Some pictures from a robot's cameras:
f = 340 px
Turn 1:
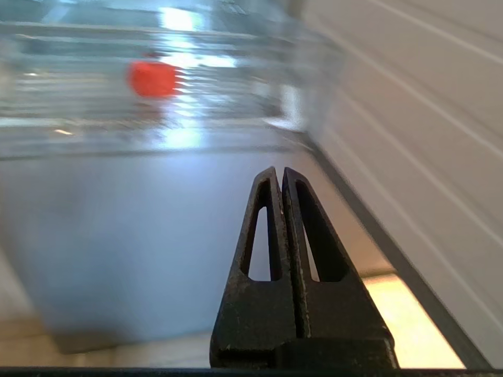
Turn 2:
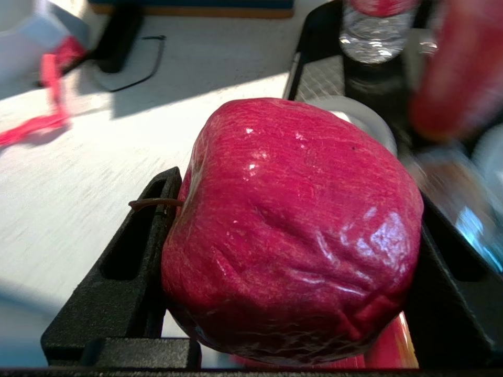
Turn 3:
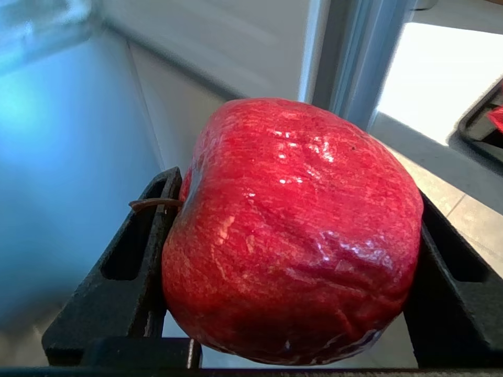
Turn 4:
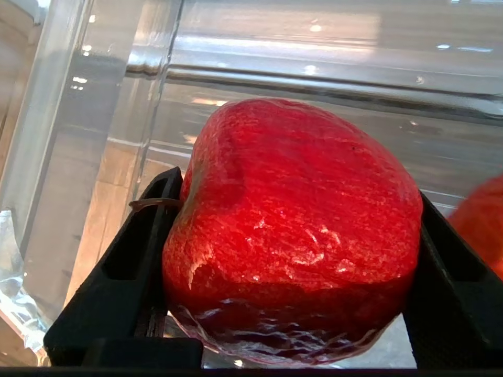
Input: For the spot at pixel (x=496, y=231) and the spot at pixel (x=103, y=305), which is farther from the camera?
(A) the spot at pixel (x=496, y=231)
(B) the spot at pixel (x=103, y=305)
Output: (A)
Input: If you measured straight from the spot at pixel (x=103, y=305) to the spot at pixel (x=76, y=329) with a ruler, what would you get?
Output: 0.7cm.
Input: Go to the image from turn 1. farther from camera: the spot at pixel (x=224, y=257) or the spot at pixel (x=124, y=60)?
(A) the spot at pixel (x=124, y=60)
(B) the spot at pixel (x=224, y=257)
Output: (B)
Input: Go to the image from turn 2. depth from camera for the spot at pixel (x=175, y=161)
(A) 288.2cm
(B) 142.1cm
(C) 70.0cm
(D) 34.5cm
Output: (D)
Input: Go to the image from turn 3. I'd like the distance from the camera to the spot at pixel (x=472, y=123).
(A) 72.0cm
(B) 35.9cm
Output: (B)
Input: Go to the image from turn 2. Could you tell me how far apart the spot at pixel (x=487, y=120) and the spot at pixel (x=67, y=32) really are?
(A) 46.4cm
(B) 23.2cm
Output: (A)
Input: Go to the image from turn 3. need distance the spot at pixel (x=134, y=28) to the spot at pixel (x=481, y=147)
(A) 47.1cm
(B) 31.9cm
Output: (A)
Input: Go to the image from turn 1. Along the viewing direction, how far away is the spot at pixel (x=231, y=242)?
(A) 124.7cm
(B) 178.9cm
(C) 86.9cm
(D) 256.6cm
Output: (C)
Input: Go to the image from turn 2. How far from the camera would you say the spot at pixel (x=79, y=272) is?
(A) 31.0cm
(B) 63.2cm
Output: (A)
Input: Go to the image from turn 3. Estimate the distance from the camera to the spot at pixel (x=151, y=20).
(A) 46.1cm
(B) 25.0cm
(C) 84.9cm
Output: (A)
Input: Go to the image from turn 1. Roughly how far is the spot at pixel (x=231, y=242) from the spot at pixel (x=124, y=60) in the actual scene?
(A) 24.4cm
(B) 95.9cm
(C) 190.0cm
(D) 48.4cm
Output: (D)
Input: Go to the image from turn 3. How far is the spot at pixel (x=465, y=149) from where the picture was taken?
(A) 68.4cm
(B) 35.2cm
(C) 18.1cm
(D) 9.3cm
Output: (B)
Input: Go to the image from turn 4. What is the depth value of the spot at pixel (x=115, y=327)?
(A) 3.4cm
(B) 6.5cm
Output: (B)
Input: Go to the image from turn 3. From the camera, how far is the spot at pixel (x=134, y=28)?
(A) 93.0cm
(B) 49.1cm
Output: (B)
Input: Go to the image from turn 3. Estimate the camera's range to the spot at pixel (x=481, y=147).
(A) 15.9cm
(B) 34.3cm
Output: (B)
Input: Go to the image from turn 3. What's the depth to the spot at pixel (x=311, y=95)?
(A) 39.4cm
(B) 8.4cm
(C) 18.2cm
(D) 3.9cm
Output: (A)
